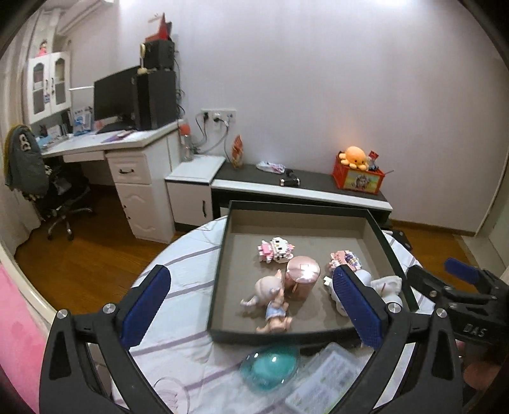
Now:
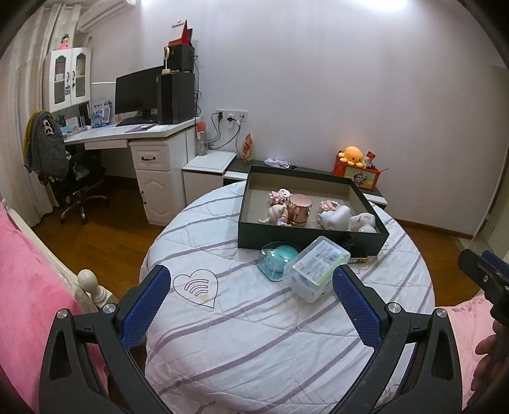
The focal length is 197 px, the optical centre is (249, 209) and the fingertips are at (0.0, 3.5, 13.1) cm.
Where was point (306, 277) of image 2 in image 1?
[302, 412]
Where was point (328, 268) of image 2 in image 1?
[335, 398]
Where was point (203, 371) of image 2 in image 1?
out of view
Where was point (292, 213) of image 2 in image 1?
[291, 285]
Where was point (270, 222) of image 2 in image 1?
[258, 306]
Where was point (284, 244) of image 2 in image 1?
[277, 347]
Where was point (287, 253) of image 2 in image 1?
[280, 364]
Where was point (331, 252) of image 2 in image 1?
[343, 372]
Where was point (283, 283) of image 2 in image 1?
[274, 399]
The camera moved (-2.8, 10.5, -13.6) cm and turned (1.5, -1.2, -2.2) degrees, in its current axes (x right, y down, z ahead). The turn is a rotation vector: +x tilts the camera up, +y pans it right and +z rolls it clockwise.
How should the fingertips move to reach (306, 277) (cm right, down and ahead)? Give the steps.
In image 1: (302, 412)
Lens distortion: too large to triangulate
Depth by eye ≈ 22.9 cm
Right of the camera ≈ 7.1 cm
Down from the camera ≈ 8.6 cm
Offset = (right, down, depth) - fingertips = (7.1, 8.6, 22.9) - (0.0, 3.5, 13.1) = (7.1, 5.1, 9.8) cm
If I closed now, would that point be between the fingertips? no
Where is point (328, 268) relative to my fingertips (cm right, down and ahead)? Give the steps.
In image 1: (335, 398)
Lens distortion: too large to triangulate
Depth by eye ≈ 23.1 cm
Right of the camera ≈ 10.2 cm
Down from the camera ≈ 7.6 cm
Offset = (right, down, depth) - fingertips = (10.2, 7.6, 23.1) - (0.0, 3.5, 13.1) = (10.2, 4.1, 10.0) cm
If I closed now, would that point be between the fingertips? no
